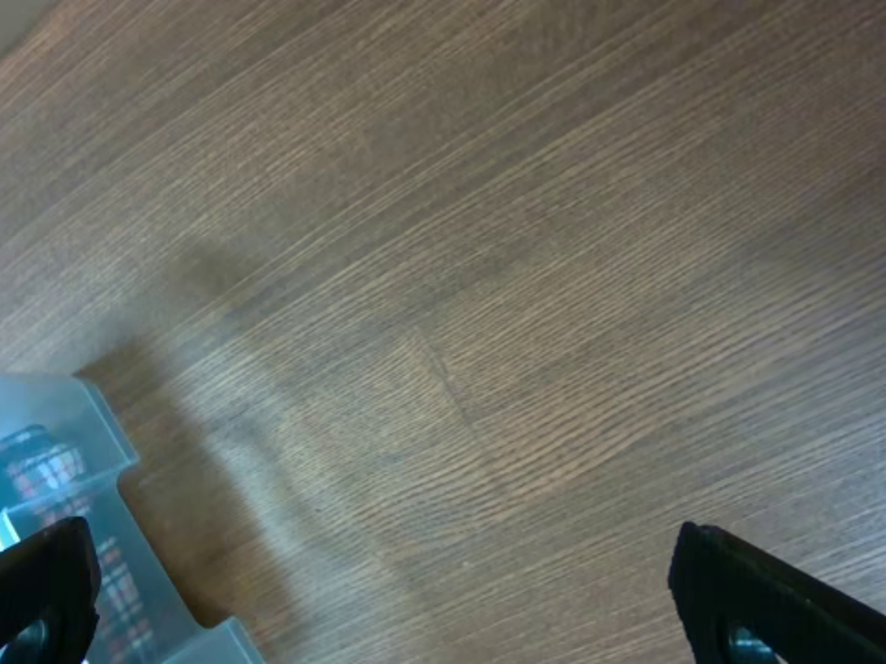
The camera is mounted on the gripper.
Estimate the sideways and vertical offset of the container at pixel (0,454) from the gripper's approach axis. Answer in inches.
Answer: left by 7.7 inches, down by 4.1 inches
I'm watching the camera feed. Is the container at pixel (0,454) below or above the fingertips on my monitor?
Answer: above
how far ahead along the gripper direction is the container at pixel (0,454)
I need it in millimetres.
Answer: 166 millimetres
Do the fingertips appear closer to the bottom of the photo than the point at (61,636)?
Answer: no
